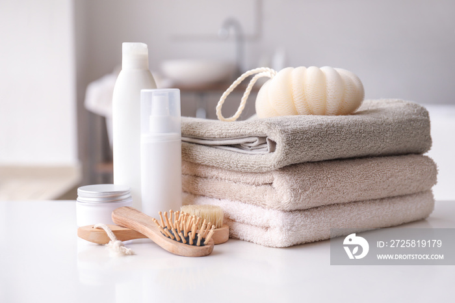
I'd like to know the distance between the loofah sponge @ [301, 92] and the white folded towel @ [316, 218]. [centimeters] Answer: 15.9 centimeters
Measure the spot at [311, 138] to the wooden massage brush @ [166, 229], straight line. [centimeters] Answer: 18.5 centimeters
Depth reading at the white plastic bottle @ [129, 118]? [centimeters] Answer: 85.9 centimeters
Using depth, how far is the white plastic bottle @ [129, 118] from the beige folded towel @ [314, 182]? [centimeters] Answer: 23.8 centimeters
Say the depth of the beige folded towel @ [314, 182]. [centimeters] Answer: 78.5 centimeters
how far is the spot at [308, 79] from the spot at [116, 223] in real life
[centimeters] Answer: 28.4 centimeters
